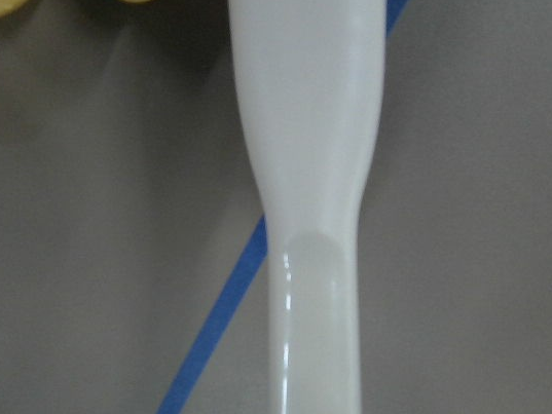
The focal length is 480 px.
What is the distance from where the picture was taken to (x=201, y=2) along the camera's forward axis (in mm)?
185

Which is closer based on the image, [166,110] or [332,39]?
[332,39]

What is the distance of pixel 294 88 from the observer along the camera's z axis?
11.5 cm

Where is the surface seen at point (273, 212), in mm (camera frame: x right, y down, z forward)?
(-1, 1, 119)

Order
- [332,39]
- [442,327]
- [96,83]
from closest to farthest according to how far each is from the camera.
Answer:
1. [332,39]
2. [96,83]
3. [442,327]

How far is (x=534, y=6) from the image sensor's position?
0.19 meters

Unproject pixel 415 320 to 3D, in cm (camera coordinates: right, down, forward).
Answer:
(6.3, 5.1, 21.5)

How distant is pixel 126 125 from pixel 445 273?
15.1 cm

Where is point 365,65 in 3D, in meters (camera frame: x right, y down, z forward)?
(0.022, -0.034, 0.116)

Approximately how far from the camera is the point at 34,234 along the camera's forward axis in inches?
8.11

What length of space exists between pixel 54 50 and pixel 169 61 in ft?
0.15

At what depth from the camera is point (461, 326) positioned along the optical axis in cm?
21.6

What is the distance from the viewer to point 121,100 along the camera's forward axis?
0.19 metres

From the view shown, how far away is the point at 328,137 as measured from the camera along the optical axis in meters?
0.12

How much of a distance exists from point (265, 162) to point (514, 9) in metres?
0.13

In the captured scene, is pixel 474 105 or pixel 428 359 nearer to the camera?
pixel 474 105

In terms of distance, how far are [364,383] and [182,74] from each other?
0.528 feet

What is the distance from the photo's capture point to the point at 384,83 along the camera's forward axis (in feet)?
0.63

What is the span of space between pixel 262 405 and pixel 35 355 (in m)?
0.11

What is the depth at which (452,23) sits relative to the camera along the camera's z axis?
0.19 metres

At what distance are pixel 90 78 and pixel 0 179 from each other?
2.33 inches

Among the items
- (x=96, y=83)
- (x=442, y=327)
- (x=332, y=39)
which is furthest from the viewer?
(x=442, y=327)

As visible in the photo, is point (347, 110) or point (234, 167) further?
point (234, 167)
